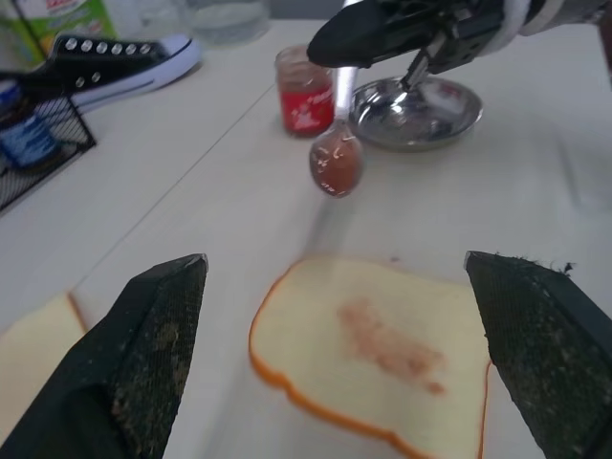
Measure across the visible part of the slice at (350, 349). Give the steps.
Real size ≈ 13.4 cm
Edge pixels: (253, 324), (486, 384)
Apparent size = √((486 - 253)² + (384 - 324)²) = 241 px
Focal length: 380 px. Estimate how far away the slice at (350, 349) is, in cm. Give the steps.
Depth = focal length × real size / apparent size = 380 × 13.4 / 241 = 21.1 cm
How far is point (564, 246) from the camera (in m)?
0.264
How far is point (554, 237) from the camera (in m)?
0.271
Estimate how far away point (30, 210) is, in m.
0.369
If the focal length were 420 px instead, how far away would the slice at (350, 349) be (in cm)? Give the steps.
Depth = focal length × real size / apparent size = 420 × 13.4 / 241 = 23.4 cm
